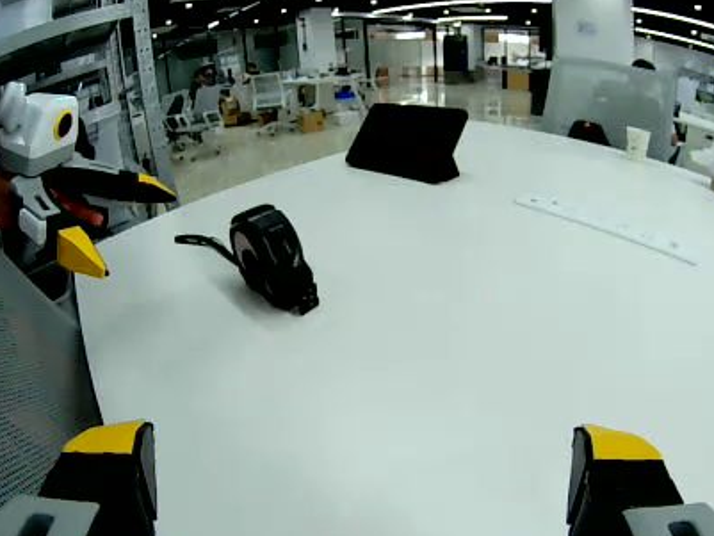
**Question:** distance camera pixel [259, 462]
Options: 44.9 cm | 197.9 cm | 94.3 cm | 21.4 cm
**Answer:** 21.4 cm

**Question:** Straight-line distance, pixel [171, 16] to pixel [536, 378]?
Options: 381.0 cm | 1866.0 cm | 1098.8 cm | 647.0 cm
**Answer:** 647.0 cm

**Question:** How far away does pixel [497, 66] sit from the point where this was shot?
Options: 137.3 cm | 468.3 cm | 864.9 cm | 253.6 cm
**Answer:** 468.3 cm

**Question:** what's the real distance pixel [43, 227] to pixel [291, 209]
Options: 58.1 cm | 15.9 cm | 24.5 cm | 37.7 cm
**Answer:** 37.7 cm

